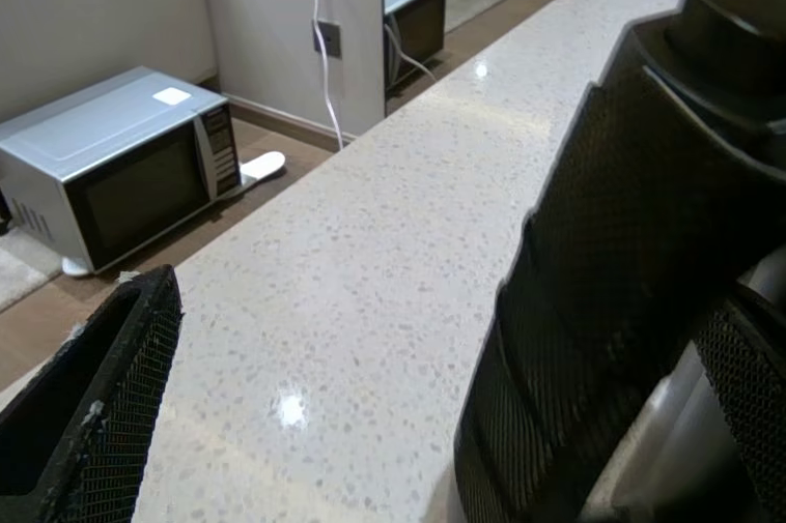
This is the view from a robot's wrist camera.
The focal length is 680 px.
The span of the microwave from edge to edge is 0.55 m.
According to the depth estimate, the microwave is 1.41 m from the camera.
